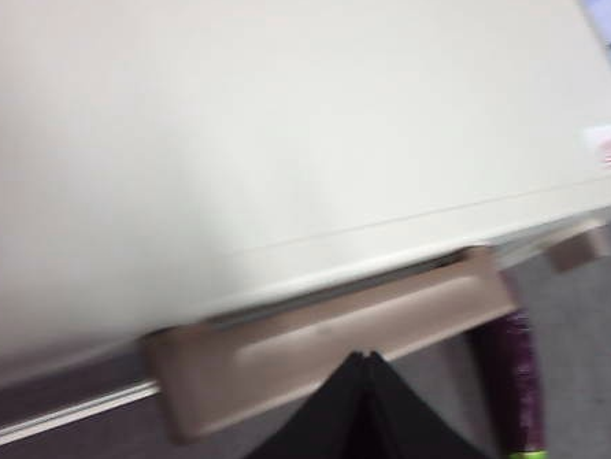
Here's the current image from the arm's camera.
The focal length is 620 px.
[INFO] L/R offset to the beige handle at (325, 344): 0.012 meters left.
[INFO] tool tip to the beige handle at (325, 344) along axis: 0.051 meters.
